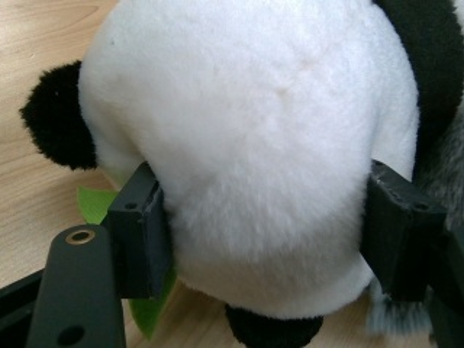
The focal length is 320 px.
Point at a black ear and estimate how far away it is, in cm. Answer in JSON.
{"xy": [55, 125], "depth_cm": 12.0}
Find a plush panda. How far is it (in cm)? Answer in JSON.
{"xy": [254, 94], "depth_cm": 7.4}
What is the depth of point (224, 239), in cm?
8.0
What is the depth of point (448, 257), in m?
0.064
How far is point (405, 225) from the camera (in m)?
0.067
